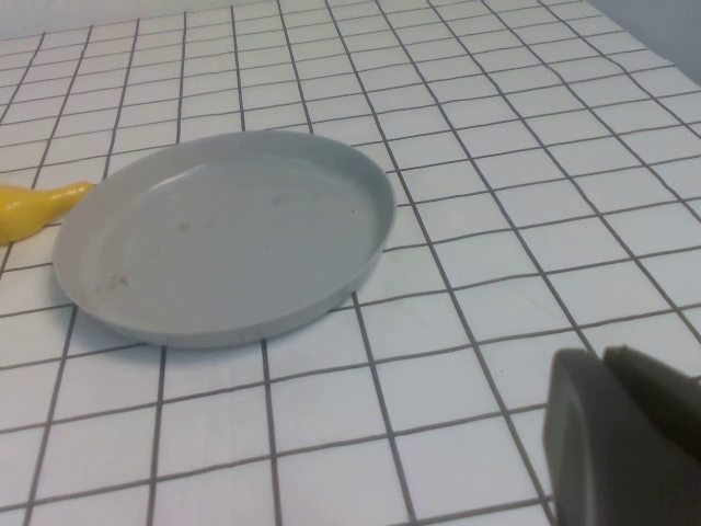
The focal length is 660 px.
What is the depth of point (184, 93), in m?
0.588
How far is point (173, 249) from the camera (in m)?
0.396
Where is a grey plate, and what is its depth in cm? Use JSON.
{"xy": [220, 235], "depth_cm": 40.4}
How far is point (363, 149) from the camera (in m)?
0.489
